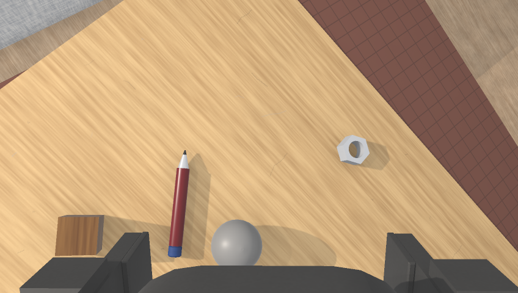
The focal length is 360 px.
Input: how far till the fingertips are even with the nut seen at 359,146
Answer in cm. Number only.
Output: 23.1
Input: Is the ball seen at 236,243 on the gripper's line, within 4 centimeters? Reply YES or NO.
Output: NO
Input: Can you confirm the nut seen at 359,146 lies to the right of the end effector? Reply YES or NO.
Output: YES
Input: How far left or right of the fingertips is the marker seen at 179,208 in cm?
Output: 7.3 to the left
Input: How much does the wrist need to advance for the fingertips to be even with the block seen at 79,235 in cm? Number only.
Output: 11.9
